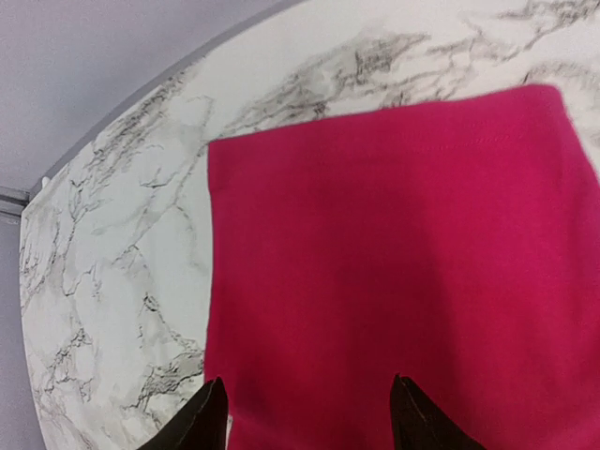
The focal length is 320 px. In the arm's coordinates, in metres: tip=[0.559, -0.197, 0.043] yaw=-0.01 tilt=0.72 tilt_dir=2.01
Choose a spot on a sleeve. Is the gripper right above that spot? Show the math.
Sleeve: at (394, 235)
Spot straight below the gripper: (330, 378)
Gap right in the image: about 0.026 m
Gap up in the image: about 0.054 m
Image right, in the arm's axes = (cos(yaw), sin(yaw)) = (cos(-0.01), sin(-0.01)) = (1.000, -0.010)
Image up, in the arm's axes = (-sin(yaw), cos(yaw)) = (0.010, 1.000)
Move = gap right * image right + gap up * image up = 0.026 * (1.000, -0.010) + 0.054 * (0.010, 1.000) = (0.027, 0.054) m
Goal = tip + move = (0.559, -0.197) + (0.027, 0.054) = (0.586, -0.143) m
Length of the move = sqrt(0.027^2 + 0.054^2) = 0.060 m
Lined up (within 0.02 m)? 0.060 >= 0.02, so no
